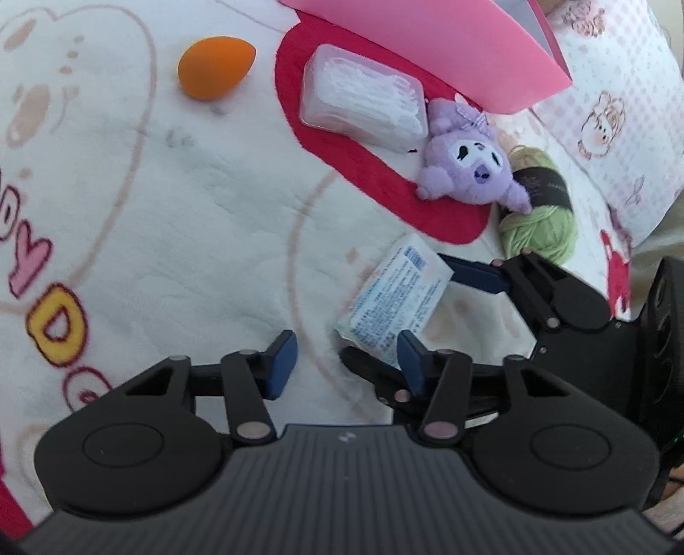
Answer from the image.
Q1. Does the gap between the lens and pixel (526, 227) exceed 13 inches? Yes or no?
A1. No

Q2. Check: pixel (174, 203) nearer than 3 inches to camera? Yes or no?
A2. No

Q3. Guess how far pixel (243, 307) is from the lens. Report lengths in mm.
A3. Roughly 152 millimeters

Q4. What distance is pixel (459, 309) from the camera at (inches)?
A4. Roughly 8.9 inches

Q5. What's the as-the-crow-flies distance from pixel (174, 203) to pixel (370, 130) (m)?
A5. Roughly 0.137 meters

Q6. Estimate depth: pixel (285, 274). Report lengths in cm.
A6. Roughly 16.8 centimeters

